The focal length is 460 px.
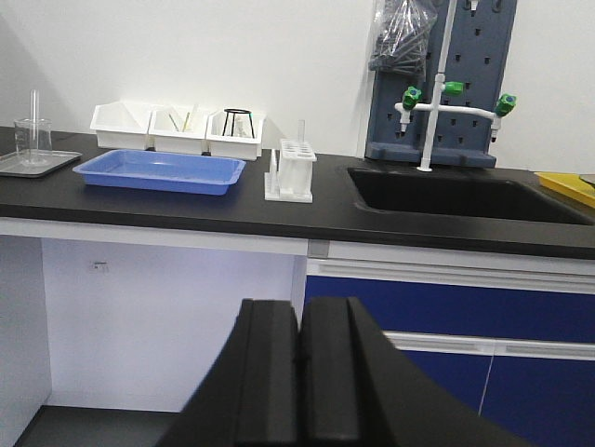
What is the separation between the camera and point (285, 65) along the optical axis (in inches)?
57.09

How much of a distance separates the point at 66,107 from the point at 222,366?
160.0 cm

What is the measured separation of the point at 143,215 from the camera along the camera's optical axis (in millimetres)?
807

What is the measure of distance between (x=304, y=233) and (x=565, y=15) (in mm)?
1194

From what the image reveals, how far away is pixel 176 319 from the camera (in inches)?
50.77

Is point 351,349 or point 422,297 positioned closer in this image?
point 351,349

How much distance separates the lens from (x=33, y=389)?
1247 mm

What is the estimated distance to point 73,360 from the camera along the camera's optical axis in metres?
1.321

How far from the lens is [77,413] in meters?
1.323

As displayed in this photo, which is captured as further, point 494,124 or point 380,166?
point 380,166

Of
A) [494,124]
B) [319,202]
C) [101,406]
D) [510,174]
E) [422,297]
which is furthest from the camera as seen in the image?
[510,174]

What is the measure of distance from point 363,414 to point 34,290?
1324 mm

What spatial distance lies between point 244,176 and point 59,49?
2.577ft

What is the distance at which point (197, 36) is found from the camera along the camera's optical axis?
1421mm

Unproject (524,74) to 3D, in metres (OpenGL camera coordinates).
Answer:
(0.724, 0.432, -1.473)

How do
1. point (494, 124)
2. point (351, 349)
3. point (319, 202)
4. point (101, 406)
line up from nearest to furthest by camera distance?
point (351, 349)
point (319, 202)
point (494, 124)
point (101, 406)

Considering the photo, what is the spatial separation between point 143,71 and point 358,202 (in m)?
0.869

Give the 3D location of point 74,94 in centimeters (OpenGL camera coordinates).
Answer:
(-69.8, 36.4, -146.4)

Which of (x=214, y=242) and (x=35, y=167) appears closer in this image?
(x=214, y=242)

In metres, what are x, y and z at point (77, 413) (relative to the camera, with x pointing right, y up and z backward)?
(-0.623, -0.578, -1.327)

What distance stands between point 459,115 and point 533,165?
32.6cm

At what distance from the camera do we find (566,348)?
36.62 inches

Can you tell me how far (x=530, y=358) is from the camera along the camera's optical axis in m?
0.930
